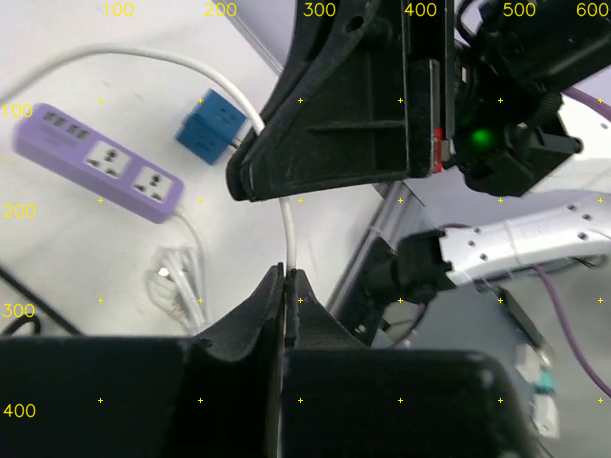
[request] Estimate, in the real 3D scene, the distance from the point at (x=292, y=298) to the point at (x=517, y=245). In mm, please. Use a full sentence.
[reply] The distance from the point at (x=292, y=298) to the point at (x=517, y=245) is 407 millimetres.
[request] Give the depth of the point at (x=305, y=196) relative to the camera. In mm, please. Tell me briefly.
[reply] The point at (x=305, y=196) sits 592 millimetres from the camera.
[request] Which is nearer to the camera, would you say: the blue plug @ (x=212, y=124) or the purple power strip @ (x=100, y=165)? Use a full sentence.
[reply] Checking the blue plug @ (x=212, y=124) against the purple power strip @ (x=100, y=165), the one with less depth is the purple power strip.
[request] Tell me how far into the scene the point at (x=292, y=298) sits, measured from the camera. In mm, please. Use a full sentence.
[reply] From the lens, the point at (x=292, y=298) is about 108 millimetres away.
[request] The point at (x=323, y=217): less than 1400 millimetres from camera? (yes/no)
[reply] Yes
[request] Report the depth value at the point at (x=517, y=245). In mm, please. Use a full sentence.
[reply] The range from the camera to the point at (x=517, y=245) is 429 millimetres.
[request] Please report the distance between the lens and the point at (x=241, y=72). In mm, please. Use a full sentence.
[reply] From the lens, the point at (x=241, y=72) is about 609 millimetres away.
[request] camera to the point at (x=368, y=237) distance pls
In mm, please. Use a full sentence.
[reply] The image puts the point at (x=368, y=237) at a depth of 647 millimetres.
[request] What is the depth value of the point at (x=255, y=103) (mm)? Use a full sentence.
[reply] The image puts the point at (x=255, y=103) at a depth of 602 millimetres.
